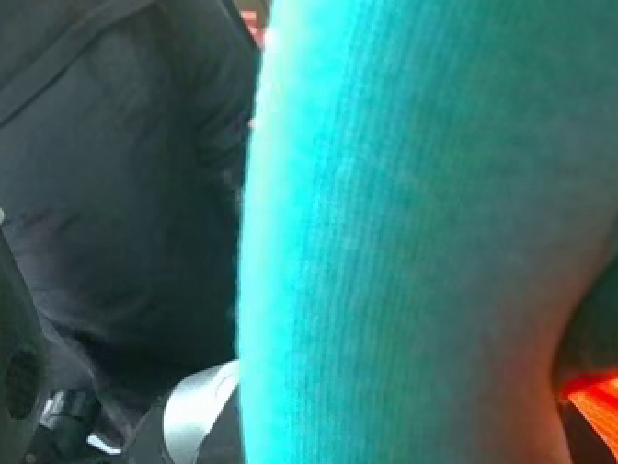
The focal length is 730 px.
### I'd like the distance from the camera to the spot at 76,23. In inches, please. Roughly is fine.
20 inches.

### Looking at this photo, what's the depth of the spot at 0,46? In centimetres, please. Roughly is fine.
50 centimetres.

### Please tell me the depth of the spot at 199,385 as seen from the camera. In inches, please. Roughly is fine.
16 inches.

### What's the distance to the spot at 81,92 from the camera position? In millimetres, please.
529 millimetres.

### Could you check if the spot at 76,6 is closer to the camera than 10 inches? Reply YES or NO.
NO.

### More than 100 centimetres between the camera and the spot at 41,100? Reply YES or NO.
NO.

